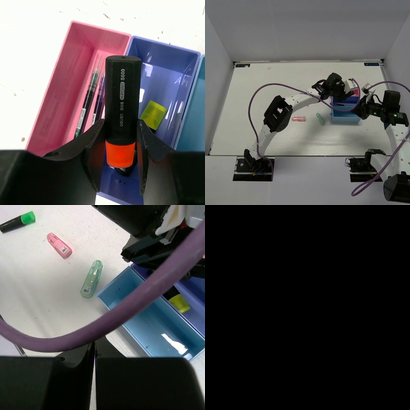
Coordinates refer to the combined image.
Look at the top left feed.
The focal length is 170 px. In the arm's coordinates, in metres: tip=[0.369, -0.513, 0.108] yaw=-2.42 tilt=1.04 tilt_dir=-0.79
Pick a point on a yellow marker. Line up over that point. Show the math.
Yellow marker: pixel (153, 113)
Where the gripper would land: (121, 123)
Offset right in the image ≈ 0.031 m
Offset up in the image ≈ 0.015 m
Image right, in the arm's axes = (cos(yaw), sin(yaw)) = (cos(-2.42), sin(-2.42)) = (-0.751, -0.661)
Image up, in the arm's axes = (-sin(yaw), cos(yaw)) = (0.661, -0.751)
Move = offset right · image right + offset up · image up = 0.031 · (-0.751, -0.661) + 0.015 · (0.661, -0.751) = (-0.013, -0.032) m
Target = tip + move = (0.369, -0.513) + (-0.013, -0.032) = (0.356, -0.545) m
Distance to move = √((-0.013)² + (-0.032)²) = 0.035 m
Lined up before the move (within 0.02 m)? 0.035 ≥ 0.02, so no
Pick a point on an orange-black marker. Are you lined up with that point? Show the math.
Orange-black marker: pixel (121, 107)
Where the gripper would land: (121, 123)
Offset right in the image ≈ 0.004 m
Offset up in the image ≈ 0.010 m
Image right, in the arm's axes = (cos(yaw), sin(yaw)) = (cos(-2.42), sin(-2.42)) = (-0.751, -0.661)
Image up, in the arm's axes = (-sin(yaw), cos(yaw)) = (0.661, -0.751)
Move = offset right · image right + offset up · image up = 0.004 · (-0.751, -0.661) + 0.010 · (0.661, -0.751) = (0.004, -0.010) m
Target = tip + move = (0.369, -0.513) + (0.004, -0.010) = (0.373, -0.523) m
Distance to move = √(0.004² + (-0.010)²) = 0.011 m
Lined up (within 0.02 m)? 0.011 < 0.02, so yes
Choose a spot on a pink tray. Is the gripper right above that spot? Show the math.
Pink tray: pixel (66, 93)
Where the gripper would land: (121, 123)
Offset right in the image ≈ -0.083 m
Offset up in the image ≈ 0.041 m
Image right, in the arm's axes = (cos(yaw), sin(yaw)) = (cos(-2.42), sin(-2.42)) = (-0.751, -0.661)
Image up, in the arm's axes = (-sin(yaw), cos(yaw)) = (0.661, -0.751)
Move = offset right · image right + offset up · image up = -0.083 · (-0.751, -0.661) + 0.041 · (0.661, -0.751) = (0.089, 0.024) m
Target = tip + move = (0.369, -0.513) + (0.089, 0.024) = (0.458, -0.489) m
Distance to move = √(0.089² + 0.024²) = 0.092 m
Lined up (within 0.02 m)? 0.092 ≥ 0.02, so no
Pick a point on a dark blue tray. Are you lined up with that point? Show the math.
Dark blue tray: pixel (173, 73)
Where the gripper would land: (121, 123)
Offset right in the image ≈ 0.061 m
Offset up in the image ≈ 0.073 m
Image right, in the arm's axes = (cos(yaw), sin(yaw)) = (cos(-2.42), sin(-2.42)) = (-0.751, -0.661)
Image up, in the arm's axes = (-sin(yaw), cos(yaw)) = (0.661, -0.751)
Move = offset right · image right + offset up · image up = 0.061 · (-0.751, -0.661) + 0.073 · (0.661, -0.751) = (0.002, -0.095) m
Target = tip + move = (0.369, -0.513) + (0.002, -0.095) = (0.371, -0.608) m
Distance to move = √(0.002² + (-0.095)²) = 0.095 m
Lined up (within 0.02 m)? 0.095 ≥ 0.02, so no
